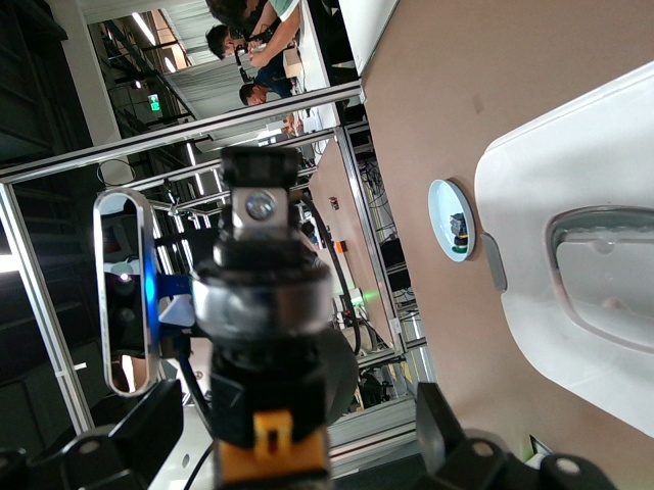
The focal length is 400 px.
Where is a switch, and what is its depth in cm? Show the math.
Pixel: (268, 409)
Edges: (195, 317), (329, 317)
Apparent span = 329 − 195 = 134 px
True span ≈ 7.4 cm
Distance = focal length × true span ÷ apparent span = 400 × 7.4 ÷ 134 = 22.1 cm
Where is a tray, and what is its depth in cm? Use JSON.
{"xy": [572, 184], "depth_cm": 27.2}
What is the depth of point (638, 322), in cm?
25.1
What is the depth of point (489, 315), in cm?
83.9
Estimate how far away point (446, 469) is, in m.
0.10
